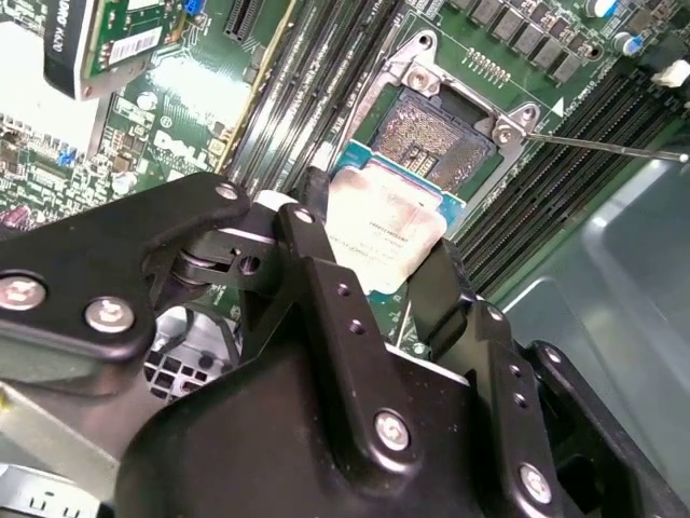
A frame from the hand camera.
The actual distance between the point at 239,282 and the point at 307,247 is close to 2 centimeters.
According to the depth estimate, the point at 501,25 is 16 centimeters from the camera.
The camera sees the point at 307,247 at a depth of 10 centimeters.
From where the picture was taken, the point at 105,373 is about 6 centimeters away.
